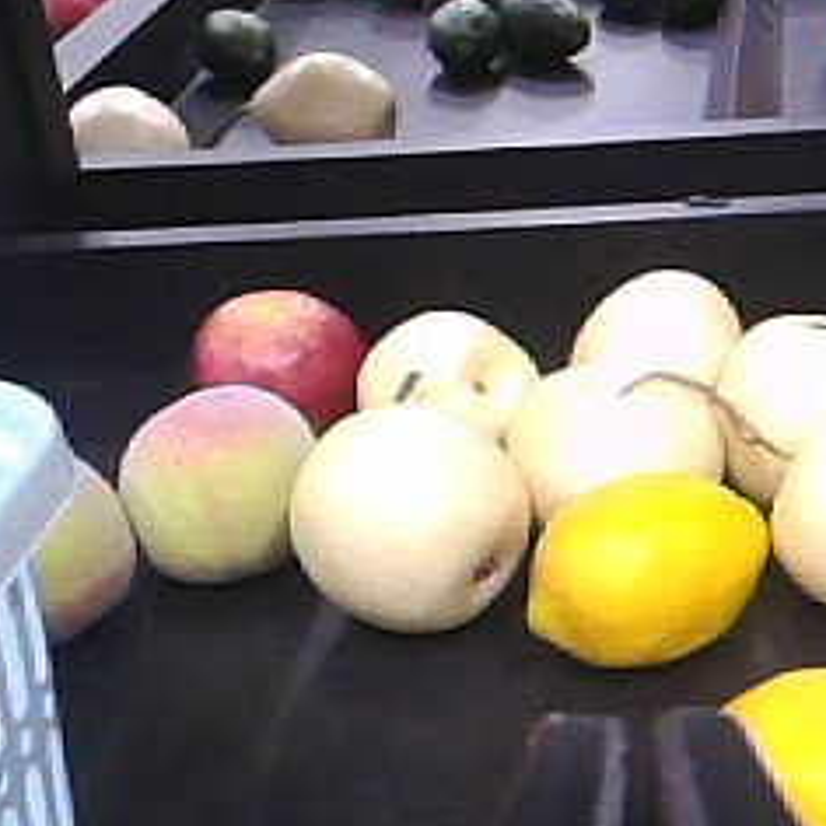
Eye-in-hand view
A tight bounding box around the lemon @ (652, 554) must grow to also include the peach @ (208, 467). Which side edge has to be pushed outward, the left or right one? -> left
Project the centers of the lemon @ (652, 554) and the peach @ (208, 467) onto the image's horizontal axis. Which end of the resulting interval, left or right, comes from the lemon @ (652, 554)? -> right
